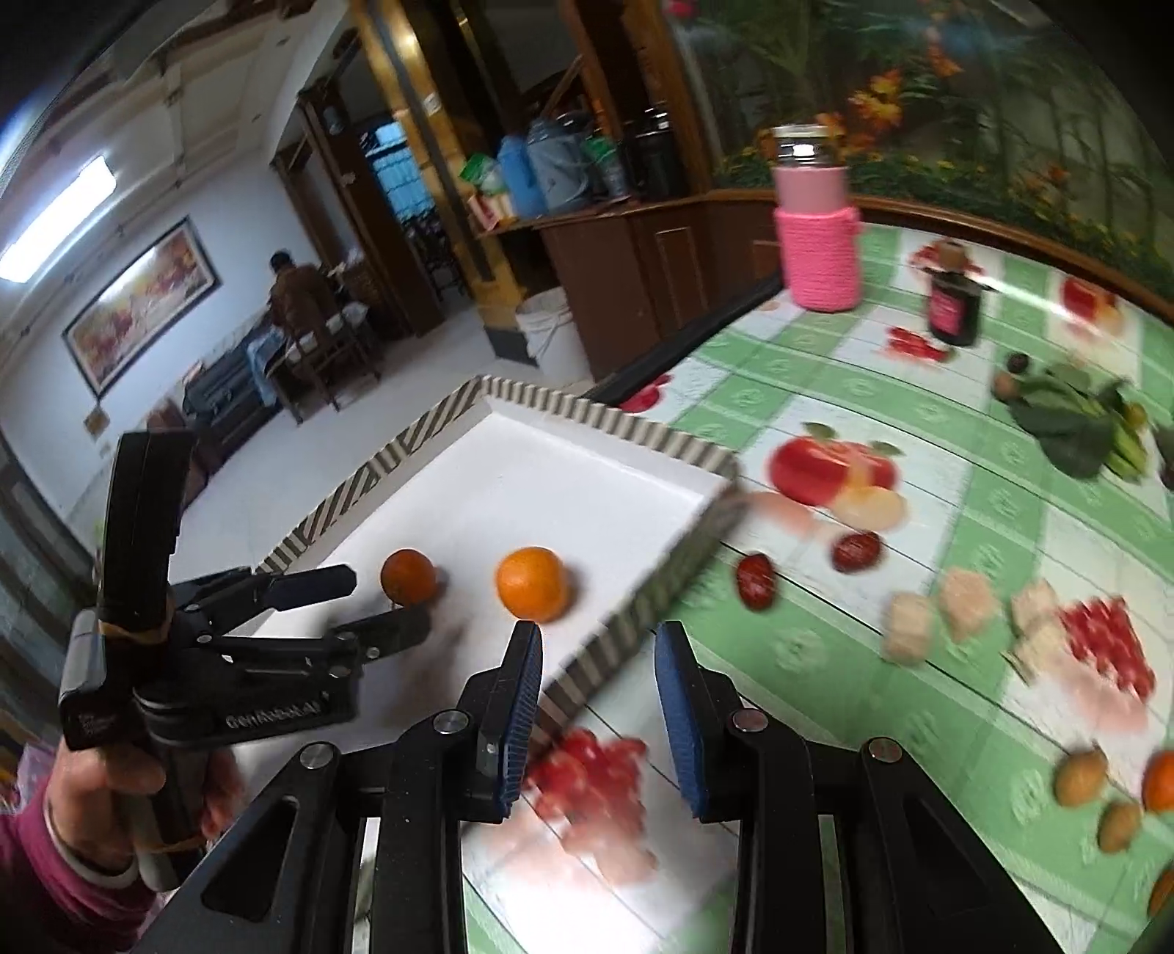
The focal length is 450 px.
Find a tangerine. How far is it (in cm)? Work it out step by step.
Location: (532, 577)
Endpoints: (516, 550), (550, 620)
Size in the image = √((550 − 516)² + (620 − 550)²) = 78 px
True size ≈ 3.5 cm
Depth = focal length × true size ÷ size in the image = 450 × 3.5 ÷ 78 = 20.2 cm
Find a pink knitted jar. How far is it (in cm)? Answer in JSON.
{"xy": [821, 263], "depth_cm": 32.5}
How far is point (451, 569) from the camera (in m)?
0.253
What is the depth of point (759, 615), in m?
0.195
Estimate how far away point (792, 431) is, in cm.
26.9
